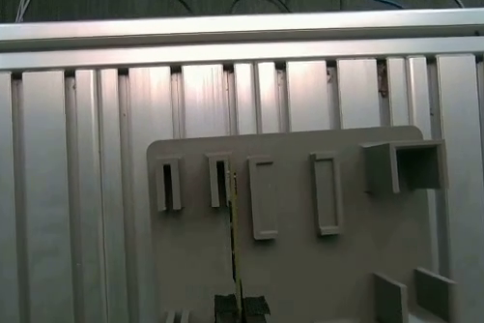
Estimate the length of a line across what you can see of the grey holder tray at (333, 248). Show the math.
Real span ≈ 20.4 cm
Opposite edges: (154, 255), (429, 240)
Span in pixels = √((429 − 154)² + (255 − 240)²) = 275 px
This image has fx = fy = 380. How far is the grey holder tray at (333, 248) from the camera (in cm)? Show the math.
Distance = focal length × real span / span in pixels = 380 × 20.4 / 275 = 28.2 cm
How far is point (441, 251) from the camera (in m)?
0.292
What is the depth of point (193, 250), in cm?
27.8
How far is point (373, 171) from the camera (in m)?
0.271
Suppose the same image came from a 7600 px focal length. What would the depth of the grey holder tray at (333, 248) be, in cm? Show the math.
Distance = focal length × real span / span in pixels = 7600 × 20.4 / 275 = 563.8 cm
